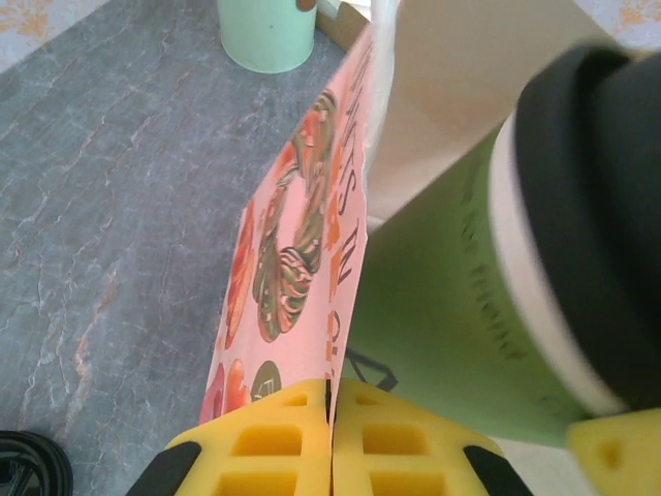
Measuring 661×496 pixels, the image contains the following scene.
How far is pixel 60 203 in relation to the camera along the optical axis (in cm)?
37.4

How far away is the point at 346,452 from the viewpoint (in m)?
0.062

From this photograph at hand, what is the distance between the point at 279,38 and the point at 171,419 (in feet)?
1.213

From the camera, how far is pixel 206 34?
0.461 m

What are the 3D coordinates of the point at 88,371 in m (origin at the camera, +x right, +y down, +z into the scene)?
(-0.194, 0.100, 0.329)

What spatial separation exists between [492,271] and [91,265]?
374 millimetres

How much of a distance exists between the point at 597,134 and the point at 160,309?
35.0 centimetres

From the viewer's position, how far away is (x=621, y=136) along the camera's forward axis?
0.062 metres

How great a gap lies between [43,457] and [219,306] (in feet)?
0.521

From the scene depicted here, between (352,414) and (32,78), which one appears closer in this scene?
(352,414)

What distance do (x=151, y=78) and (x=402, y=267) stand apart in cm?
43.2

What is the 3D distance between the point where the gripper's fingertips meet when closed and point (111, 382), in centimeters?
30.3

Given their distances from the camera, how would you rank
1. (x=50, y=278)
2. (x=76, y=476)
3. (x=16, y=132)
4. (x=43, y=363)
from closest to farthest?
(x=76, y=476) → (x=43, y=363) → (x=50, y=278) → (x=16, y=132)

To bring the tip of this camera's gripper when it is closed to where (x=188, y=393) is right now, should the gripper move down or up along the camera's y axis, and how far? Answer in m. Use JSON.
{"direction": "down", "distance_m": 0.084}

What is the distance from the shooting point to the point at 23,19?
400mm

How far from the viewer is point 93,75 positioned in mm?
424

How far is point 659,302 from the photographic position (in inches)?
2.14

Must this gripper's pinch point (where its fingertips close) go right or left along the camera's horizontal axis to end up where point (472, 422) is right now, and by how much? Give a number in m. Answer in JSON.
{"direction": "right", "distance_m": 0.035}

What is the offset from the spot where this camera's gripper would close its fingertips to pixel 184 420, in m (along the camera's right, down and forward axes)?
(-0.115, 0.103, 0.232)

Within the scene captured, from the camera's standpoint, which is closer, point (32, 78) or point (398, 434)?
point (398, 434)

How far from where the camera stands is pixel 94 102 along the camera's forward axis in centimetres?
41.3

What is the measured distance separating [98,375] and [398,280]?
31.8 centimetres

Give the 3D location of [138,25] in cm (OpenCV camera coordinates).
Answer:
(-21.0, -25.2, 45.4)

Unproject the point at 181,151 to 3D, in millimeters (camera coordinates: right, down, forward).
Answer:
(-145, -98, 407)

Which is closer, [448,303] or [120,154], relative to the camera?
[448,303]

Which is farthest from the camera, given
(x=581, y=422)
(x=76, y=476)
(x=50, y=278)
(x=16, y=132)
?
(x=16, y=132)

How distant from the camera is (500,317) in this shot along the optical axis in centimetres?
6.9
